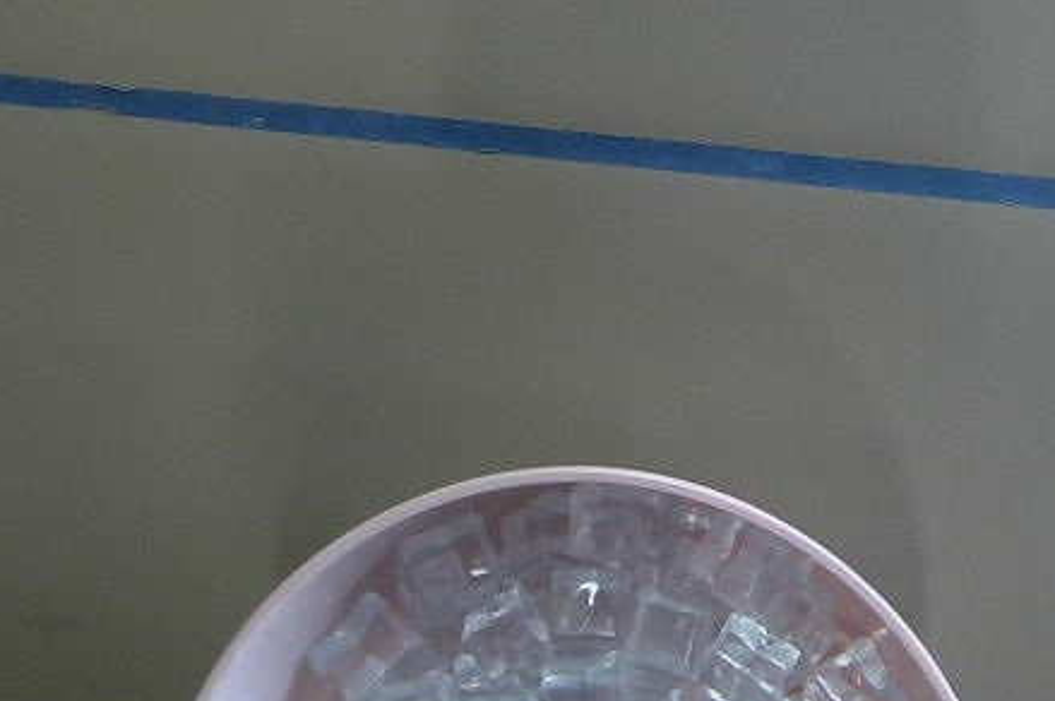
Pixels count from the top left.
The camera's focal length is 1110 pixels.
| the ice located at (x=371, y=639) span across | 2.4 centimeters. |
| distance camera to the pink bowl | 28.9 centimeters. |
